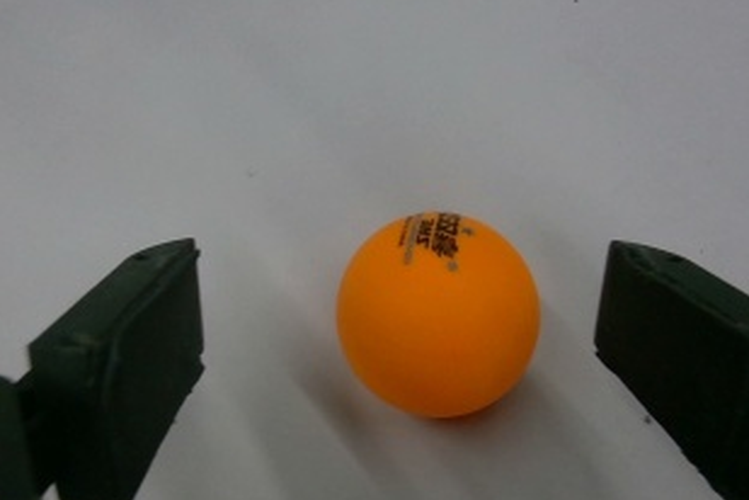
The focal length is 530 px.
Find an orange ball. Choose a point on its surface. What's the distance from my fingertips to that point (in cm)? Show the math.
Where the fingertips would meet: pixel (397, 268), depth ≈ 11.2 cm
Orange ball: pixel (437, 316), depth ≈ 8.8 cm
Ahead = object depth − fingertip depth = 8.8 − 11.2 = -2.4 cm
Right of the fingertips ≈ 0.5 cm
Down from the fingertips ≈ 0.7 cm
Straight-line distance = √(ahead² + right² + down²) = √((-2.4)² + 0.5² + 0.7²) = 2.5 cm
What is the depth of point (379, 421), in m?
0.114
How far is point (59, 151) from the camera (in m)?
0.143
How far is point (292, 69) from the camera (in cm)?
15.9
